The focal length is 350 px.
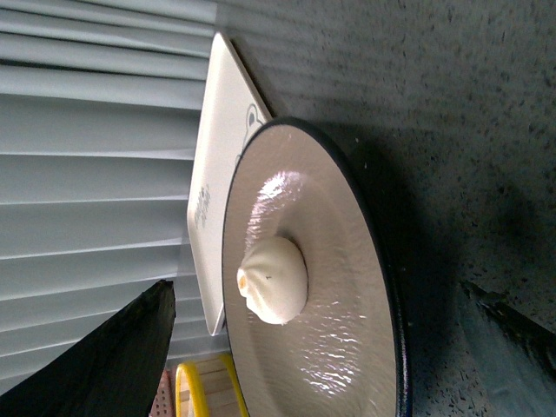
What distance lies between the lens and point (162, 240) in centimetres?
81.7

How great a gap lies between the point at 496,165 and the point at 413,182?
0.041 meters

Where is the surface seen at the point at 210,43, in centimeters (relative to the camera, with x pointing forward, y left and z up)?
(52.4, 10.3, 25.7)

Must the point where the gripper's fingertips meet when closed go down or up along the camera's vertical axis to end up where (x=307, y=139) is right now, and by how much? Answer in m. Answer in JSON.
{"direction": "up", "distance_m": 0.059}

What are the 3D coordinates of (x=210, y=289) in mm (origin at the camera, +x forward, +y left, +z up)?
(580, 113, -129)

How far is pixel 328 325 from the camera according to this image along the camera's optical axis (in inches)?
8.59

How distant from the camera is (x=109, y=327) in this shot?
2.95 inches

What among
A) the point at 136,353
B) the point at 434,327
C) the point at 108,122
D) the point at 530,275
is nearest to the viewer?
the point at 136,353

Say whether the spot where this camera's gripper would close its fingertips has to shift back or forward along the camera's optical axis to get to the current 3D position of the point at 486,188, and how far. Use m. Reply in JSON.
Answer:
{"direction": "forward", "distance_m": 0.036}

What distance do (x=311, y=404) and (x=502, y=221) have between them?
0.548 ft

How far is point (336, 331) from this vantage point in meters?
0.211

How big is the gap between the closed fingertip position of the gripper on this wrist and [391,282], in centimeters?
3.7

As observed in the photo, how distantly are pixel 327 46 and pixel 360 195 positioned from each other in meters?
0.142

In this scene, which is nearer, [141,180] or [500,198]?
[500,198]

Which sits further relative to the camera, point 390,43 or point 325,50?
point 325,50

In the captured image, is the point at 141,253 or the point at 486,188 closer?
the point at 486,188

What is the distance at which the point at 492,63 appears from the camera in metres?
0.132

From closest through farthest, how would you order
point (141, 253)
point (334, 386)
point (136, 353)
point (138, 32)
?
1. point (136, 353)
2. point (334, 386)
3. point (138, 32)
4. point (141, 253)

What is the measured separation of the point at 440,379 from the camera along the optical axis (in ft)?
0.526

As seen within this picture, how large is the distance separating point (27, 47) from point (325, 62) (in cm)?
44.2

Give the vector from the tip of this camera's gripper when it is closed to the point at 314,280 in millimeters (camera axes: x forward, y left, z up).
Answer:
(124, -16, -21)

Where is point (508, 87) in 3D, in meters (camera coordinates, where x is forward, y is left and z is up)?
(0.126, -0.085, 0.046)

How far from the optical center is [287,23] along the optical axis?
0.915 ft

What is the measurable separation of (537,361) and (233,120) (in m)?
0.390

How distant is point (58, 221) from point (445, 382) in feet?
2.605

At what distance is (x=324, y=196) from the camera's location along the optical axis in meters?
0.198

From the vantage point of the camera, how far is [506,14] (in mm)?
126
